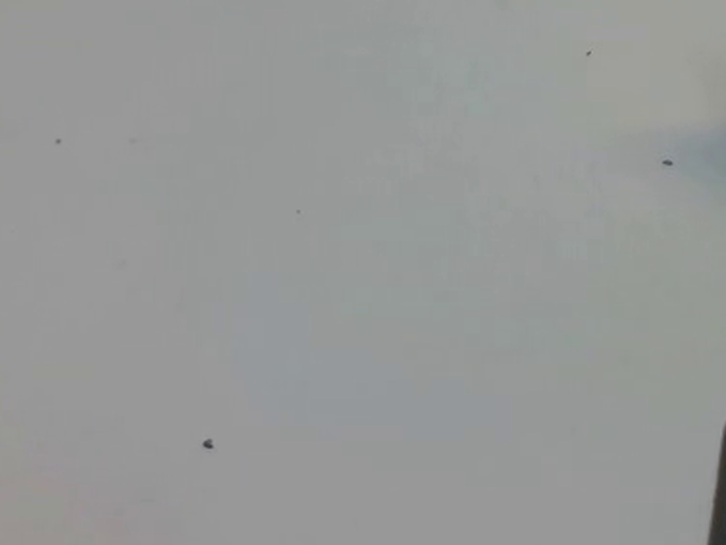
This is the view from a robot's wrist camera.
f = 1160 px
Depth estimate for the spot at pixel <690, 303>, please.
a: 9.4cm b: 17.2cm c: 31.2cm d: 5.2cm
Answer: c: 31.2cm
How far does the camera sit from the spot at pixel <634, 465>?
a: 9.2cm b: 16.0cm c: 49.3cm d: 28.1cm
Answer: d: 28.1cm
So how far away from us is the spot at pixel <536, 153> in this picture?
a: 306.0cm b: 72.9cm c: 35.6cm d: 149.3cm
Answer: c: 35.6cm
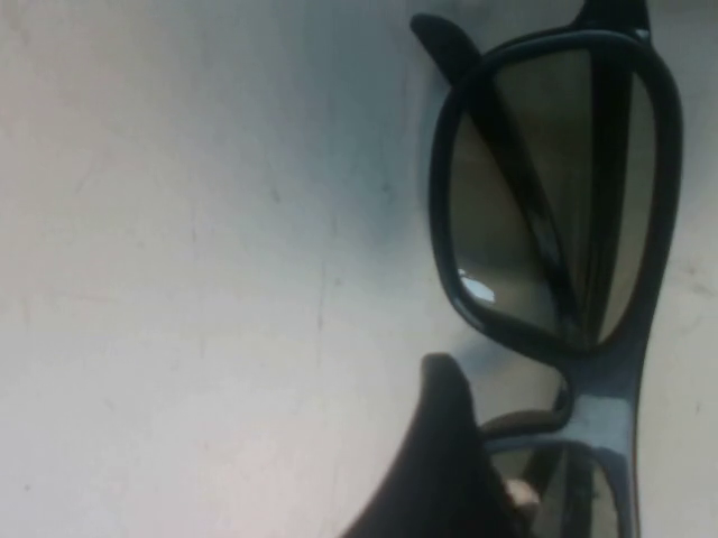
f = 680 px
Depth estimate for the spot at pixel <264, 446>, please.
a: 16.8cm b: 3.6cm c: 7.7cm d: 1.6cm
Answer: a: 16.8cm
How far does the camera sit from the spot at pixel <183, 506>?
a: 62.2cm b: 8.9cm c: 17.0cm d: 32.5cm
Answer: c: 17.0cm
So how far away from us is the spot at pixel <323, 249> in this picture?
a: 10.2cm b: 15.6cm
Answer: b: 15.6cm
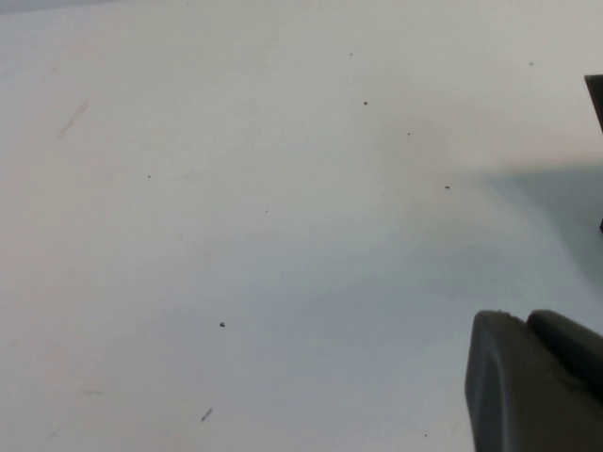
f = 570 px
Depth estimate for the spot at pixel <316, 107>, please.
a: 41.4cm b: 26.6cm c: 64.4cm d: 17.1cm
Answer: a: 41.4cm
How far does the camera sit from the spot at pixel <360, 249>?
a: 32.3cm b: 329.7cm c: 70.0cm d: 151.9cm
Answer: a: 32.3cm
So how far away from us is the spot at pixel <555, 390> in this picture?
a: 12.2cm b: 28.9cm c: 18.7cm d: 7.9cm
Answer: d: 7.9cm
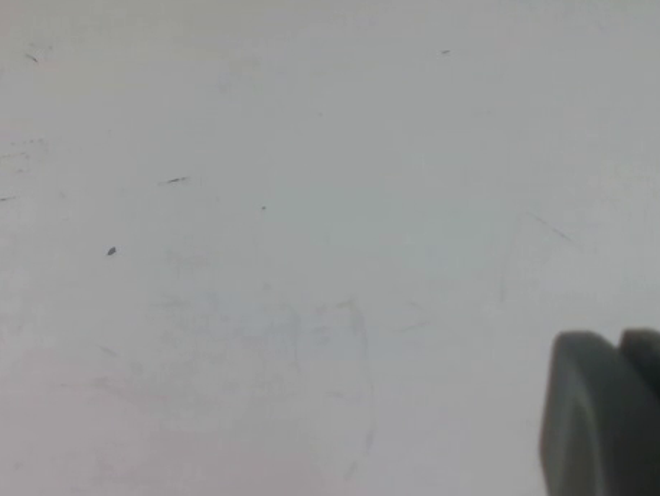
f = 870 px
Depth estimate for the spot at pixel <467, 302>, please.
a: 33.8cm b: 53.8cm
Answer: a: 33.8cm
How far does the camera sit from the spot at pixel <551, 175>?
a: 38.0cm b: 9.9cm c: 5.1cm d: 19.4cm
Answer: a: 38.0cm
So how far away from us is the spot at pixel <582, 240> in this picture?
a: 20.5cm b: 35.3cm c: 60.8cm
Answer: b: 35.3cm
